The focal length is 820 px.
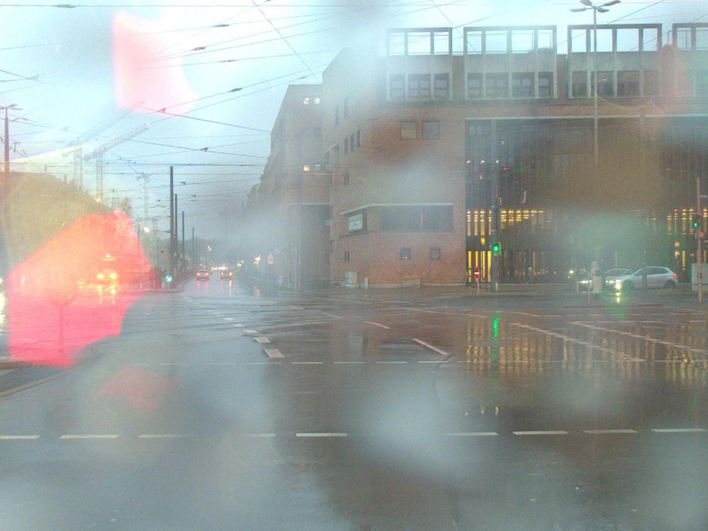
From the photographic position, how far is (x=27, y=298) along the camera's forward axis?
34.3 ft

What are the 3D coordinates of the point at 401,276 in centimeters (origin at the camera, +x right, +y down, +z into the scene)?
(388, 82, 6620)

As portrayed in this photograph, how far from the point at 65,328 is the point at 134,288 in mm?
42728

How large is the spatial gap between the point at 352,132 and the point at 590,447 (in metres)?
39.5

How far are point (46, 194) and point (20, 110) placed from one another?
3.40 feet

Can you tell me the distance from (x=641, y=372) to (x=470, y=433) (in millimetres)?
35632

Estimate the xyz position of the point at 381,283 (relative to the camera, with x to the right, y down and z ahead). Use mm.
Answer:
(2217, 1422, 66356)

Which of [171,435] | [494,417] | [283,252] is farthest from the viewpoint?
[283,252]

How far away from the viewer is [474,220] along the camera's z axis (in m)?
66.1

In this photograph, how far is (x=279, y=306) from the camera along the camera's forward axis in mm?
78952

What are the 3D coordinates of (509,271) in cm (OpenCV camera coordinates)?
(1233, 41, 6439)

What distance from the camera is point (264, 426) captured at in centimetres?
797

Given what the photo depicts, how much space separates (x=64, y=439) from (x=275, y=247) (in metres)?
71.6

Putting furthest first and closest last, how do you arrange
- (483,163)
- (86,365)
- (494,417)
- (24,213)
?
(483,163)
(86,365)
(24,213)
(494,417)

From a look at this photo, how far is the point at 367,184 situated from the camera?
221ft

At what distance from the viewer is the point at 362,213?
6989cm

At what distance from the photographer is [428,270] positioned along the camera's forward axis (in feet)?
217

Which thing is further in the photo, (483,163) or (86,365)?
(483,163)

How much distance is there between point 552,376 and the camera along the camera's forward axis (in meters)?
41.6

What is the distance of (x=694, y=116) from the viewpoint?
65124 millimetres

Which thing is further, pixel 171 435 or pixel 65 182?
pixel 65 182

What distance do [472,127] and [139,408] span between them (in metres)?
64.3

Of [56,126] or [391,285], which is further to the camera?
[391,285]
